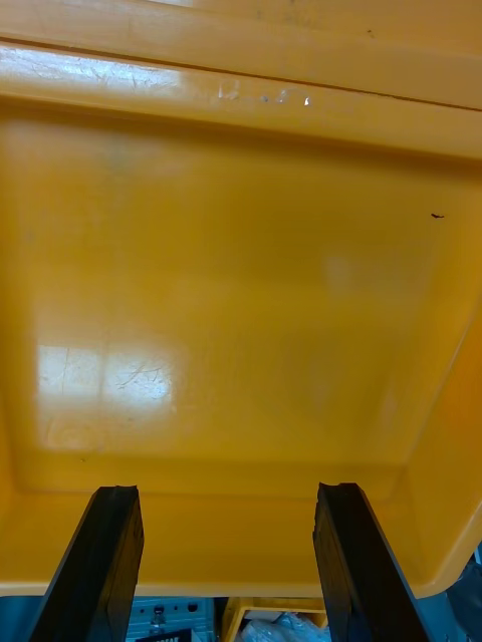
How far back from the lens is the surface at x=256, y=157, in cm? approx. 20.0 cm
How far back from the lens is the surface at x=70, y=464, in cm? approx. 28.8 cm
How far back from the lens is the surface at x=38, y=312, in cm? approx. 23.1 cm
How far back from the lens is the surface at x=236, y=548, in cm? approx. 29.0 cm
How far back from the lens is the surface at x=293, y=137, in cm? approx. 15.0 cm
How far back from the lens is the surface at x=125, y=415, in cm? approx. 27.0 cm
